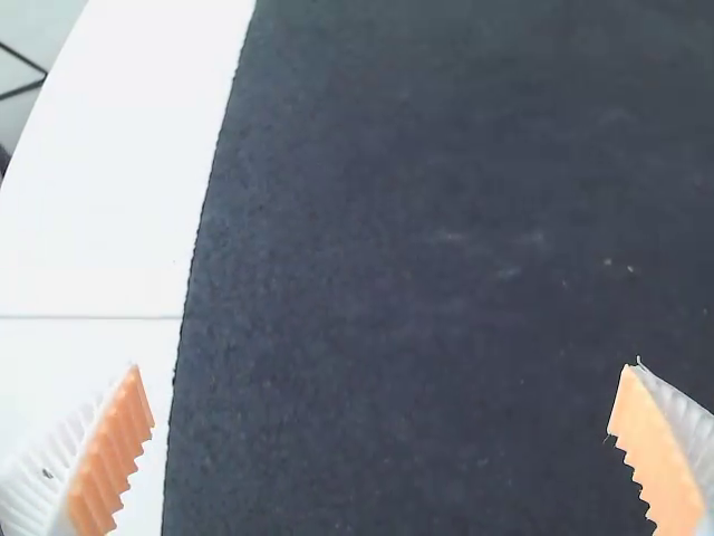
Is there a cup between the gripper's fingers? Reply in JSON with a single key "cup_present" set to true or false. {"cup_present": false}
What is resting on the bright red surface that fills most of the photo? The surface filling most of the photo is dark, nearly black, not bright red, and nothing is resting on it.
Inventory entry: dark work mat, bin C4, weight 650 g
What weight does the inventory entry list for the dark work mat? The entry lists a weight of 650 g.
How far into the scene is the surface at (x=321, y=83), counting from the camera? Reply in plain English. Roughly 49.0 cm from the viewpoint.
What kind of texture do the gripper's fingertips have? They have a ridged, sawtooth-like texture.
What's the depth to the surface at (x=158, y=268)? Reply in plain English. About 43.7 cm.
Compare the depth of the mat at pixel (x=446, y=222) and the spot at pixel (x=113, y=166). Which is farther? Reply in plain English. Probably the spot at pixel (x=113, y=166).
